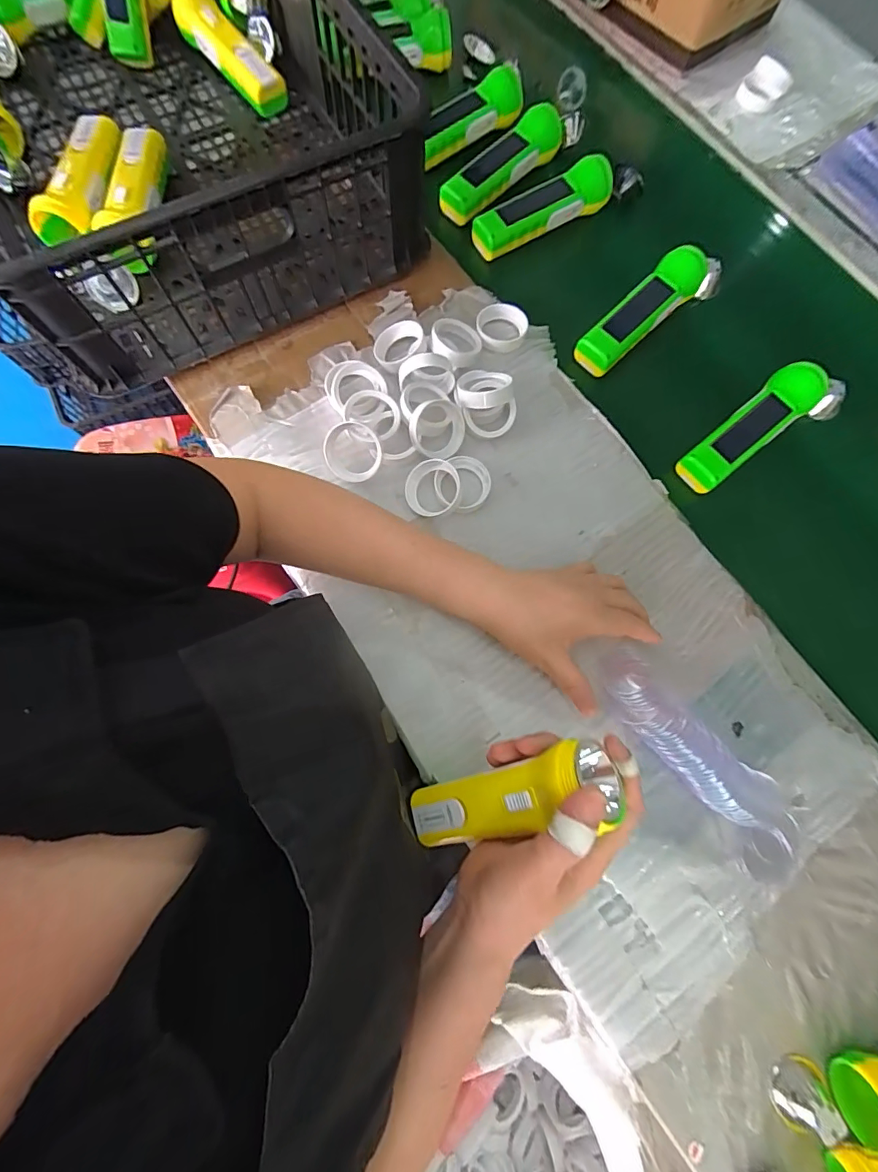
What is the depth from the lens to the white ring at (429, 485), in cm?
42.3
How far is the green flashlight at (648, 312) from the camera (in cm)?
46.1
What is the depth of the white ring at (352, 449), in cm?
41.7
